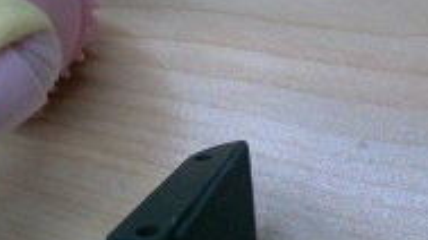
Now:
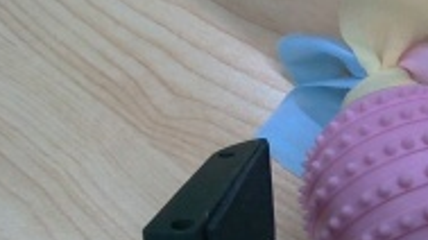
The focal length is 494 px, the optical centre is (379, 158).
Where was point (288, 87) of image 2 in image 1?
out of view
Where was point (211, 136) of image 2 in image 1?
out of view
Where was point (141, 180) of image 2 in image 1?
out of view
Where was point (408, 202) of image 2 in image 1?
out of view
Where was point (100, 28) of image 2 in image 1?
out of view
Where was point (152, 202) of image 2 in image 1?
out of view
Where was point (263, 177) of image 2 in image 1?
on the gripper
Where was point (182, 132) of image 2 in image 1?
out of view
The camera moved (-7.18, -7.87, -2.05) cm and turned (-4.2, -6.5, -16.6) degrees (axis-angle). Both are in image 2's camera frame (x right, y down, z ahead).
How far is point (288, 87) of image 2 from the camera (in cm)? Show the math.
In image 1: out of view, so can't triangulate
Depth by eye ~ 17.1 cm
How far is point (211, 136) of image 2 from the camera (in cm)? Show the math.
In image 1: out of view, so can't triangulate
Depth by eye ~ 16.2 cm
